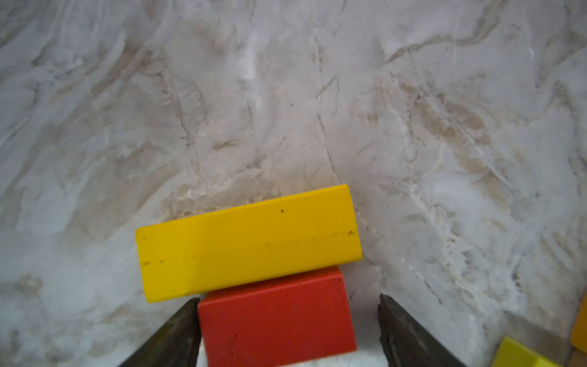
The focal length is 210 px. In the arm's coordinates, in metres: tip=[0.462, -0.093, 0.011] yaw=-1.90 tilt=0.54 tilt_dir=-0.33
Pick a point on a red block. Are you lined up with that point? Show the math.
Red block: pixel (279, 318)
Spot straight below the gripper: (289, 307)
Error right in the picture ≈ -0.004 m
Error up in the picture ≈ 0.005 m (measured in the arm's xy plane; from this camera angle, the point appears below the landing spot)
Picture right, in the arm's axes = (cos(yaw), sin(yaw)) = (cos(-1.90), sin(-1.90)) = (-0.323, -0.946)
Picture up, in the arm's axes = (-sin(yaw), cos(yaw)) = (0.946, -0.323)
Move = error right * picture right + error up * picture up = -0.004 * (-0.323, -0.946) + 0.005 * (0.946, -0.323) = (0.006, 0.002) m
Target = tip + move = (0.462, -0.093) + (0.006, 0.002) = (0.468, -0.091) m
Distance to move = sqrt(0.006^2 + 0.002^2) = 0.006 m
Lined up (within 0.02 m)? 0.006 < 0.02, so yes
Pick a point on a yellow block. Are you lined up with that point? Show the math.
Yellow block: pixel (248, 242)
Spot straight below the gripper: (289, 307)
Error right in the picture ≈ -0.017 m
Error up in the picture ≈ 0.030 m
Picture right, in the arm's axes = (cos(yaw), sin(yaw)) = (cos(-1.90), sin(-1.90)) = (-0.323, -0.946)
Picture up, in the arm's axes = (-sin(yaw), cos(yaw)) = (0.946, -0.323)
Move = error right * picture right + error up * picture up = -0.017 * (-0.323, -0.946) + 0.030 * (0.946, -0.323) = (0.034, 0.006) m
Target = tip + move = (0.462, -0.093) + (0.034, 0.006) = (0.496, -0.087) m
Distance to move = sqrt(0.034^2 + 0.006^2) = 0.035 m
Lined up (within 0.02 m)? 0.035 >= 0.02, so no
